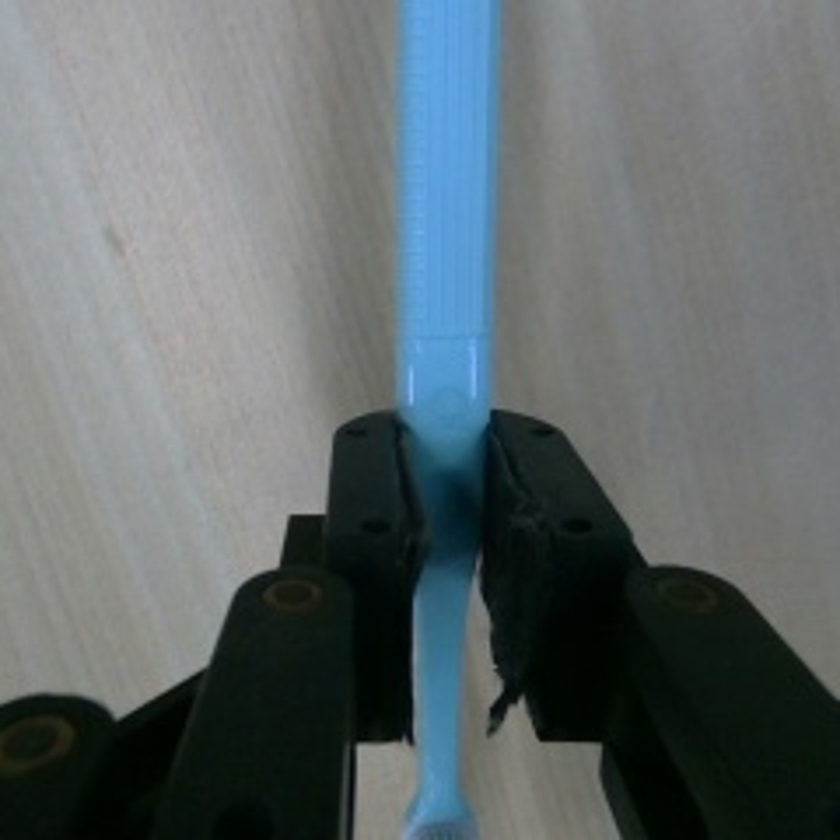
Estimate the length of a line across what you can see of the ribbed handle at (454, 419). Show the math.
Real span: about 1.1 cm
Edges: (400, 419), (488, 419)
Span in pixels = 488 - 400 = 88 px
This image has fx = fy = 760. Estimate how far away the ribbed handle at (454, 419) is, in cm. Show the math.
Depth = focal length * real span / span in pixels = 760 * 1.1 / 88 = 9.5 cm
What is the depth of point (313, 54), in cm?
11.9
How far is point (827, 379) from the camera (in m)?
0.128
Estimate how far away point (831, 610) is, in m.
0.137
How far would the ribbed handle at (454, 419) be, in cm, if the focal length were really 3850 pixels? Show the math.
Depth = focal length * real span / span in pixels = 3850 * 1.1 / 88 = 48.1 cm
